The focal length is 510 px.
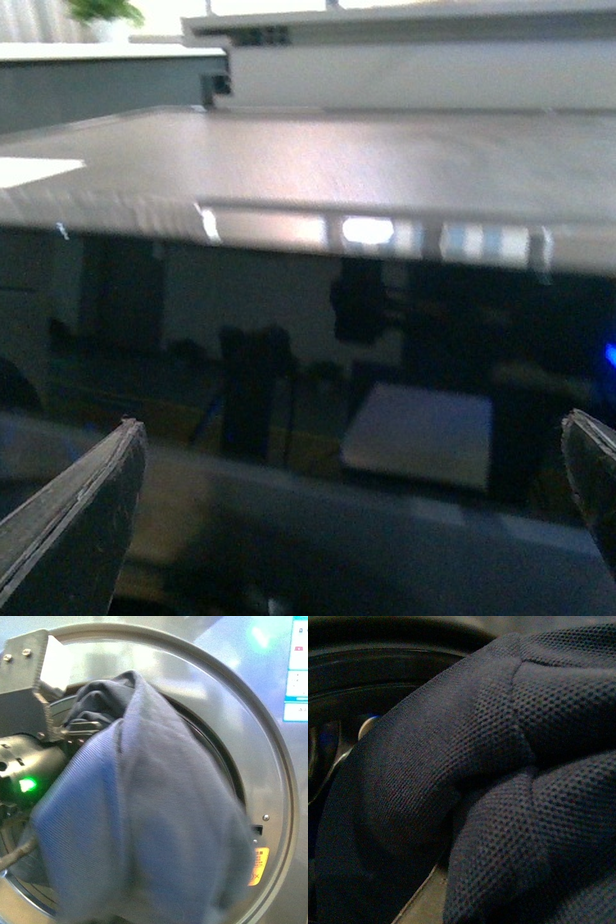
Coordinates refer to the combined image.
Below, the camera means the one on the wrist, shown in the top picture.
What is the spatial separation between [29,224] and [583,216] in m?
0.266

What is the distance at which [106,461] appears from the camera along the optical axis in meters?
0.082

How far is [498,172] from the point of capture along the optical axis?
328mm

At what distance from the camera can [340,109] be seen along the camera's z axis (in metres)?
0.694

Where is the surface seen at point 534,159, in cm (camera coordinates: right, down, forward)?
(16.2, -10.6, 36.7)

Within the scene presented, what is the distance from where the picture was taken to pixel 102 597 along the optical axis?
83 millimetres

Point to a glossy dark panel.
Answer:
(311, 348)

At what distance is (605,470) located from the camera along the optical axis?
8.5cm

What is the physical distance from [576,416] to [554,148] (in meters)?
0.377

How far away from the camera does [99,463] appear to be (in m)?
0.082

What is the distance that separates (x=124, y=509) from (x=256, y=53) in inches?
29.05

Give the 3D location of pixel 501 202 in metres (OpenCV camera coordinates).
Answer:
(0.099, -0.055, 0.265)

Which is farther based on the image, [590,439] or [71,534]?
[590,439]

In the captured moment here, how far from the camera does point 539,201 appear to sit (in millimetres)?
267

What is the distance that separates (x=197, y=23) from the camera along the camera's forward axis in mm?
717
